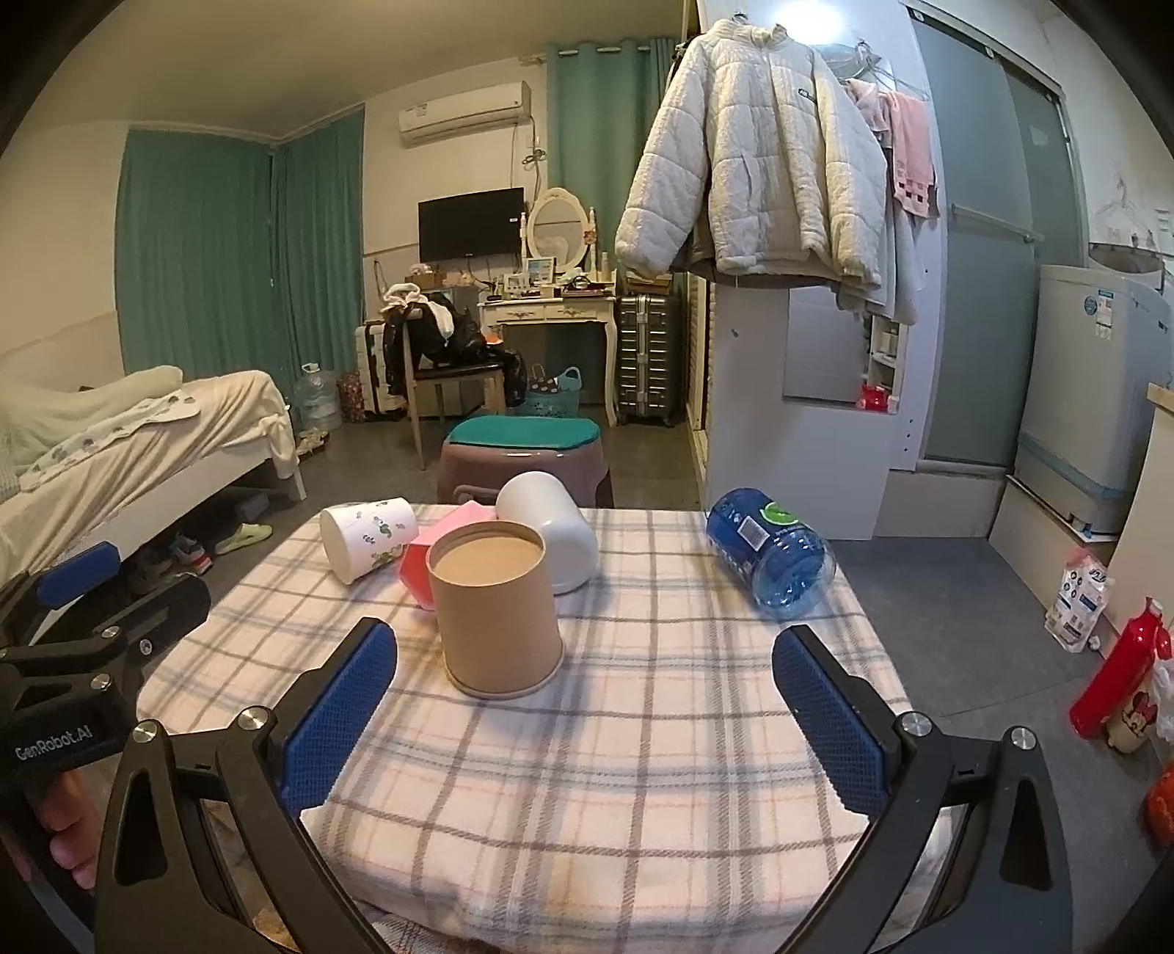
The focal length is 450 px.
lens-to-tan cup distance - 240 mm.
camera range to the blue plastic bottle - 305 mm.
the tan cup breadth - 73 mm.
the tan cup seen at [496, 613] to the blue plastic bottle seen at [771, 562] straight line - 195 mm.
